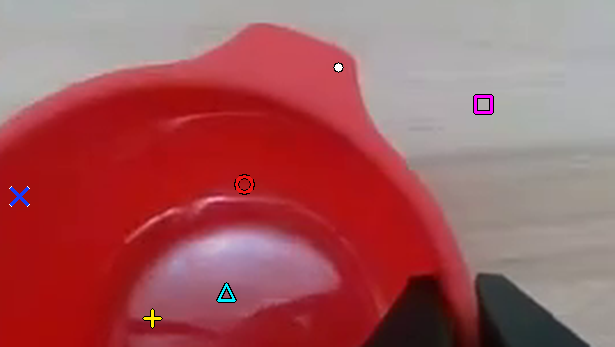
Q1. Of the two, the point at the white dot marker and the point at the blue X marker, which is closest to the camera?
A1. point at the blue X marker

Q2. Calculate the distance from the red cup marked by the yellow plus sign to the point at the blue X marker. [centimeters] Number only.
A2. 2.9

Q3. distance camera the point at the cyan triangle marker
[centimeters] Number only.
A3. 12.5

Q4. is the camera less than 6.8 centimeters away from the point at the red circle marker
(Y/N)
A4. N

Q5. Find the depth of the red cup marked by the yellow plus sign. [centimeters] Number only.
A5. 12.5

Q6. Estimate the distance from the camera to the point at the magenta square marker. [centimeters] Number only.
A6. 14.4

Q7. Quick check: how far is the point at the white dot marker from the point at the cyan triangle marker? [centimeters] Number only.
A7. 4.6

